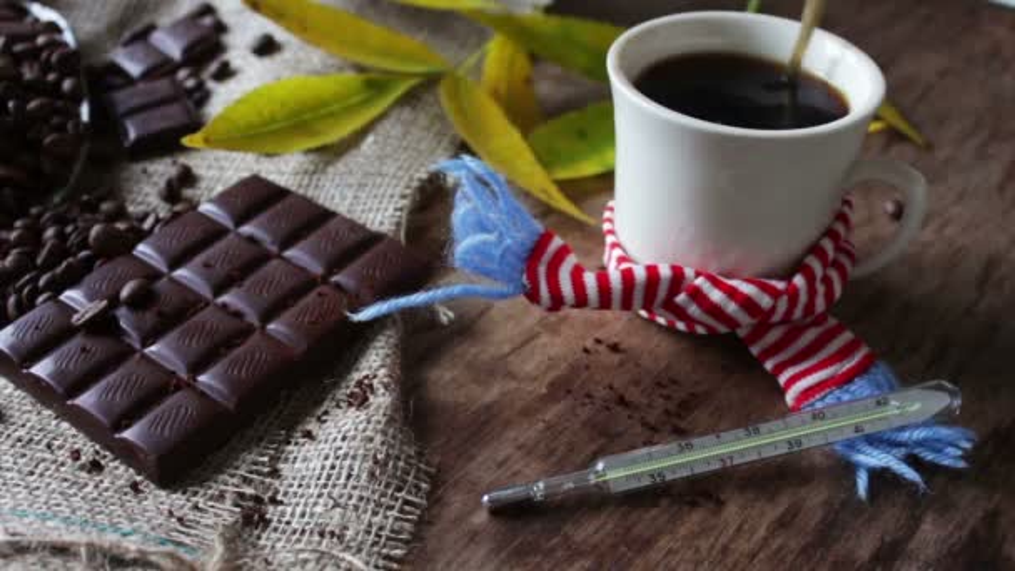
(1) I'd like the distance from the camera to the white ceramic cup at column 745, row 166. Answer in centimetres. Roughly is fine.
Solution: Roughly 38 cm from the viewpoint.
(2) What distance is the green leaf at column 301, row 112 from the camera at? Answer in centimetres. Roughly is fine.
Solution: About 48 cm.
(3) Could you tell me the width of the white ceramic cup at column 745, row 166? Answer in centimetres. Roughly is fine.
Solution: Roughly 8 cm.
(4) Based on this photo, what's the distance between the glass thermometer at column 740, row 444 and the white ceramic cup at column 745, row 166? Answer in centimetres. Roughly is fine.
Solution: The distance is about 7 cm.
